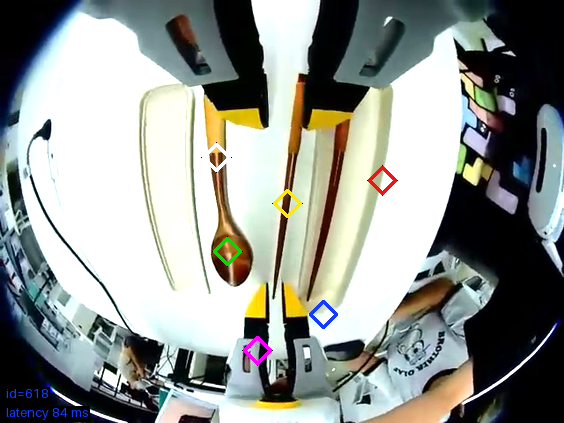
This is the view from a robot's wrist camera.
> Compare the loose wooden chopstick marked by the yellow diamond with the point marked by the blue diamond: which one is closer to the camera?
The loose wooden chopstick marked by the yellow diamond.
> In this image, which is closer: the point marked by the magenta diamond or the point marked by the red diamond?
The point marked by the magenta diamond.
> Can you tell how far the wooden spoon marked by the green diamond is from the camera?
16.1 centimeters.
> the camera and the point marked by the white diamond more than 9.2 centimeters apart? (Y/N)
Y.
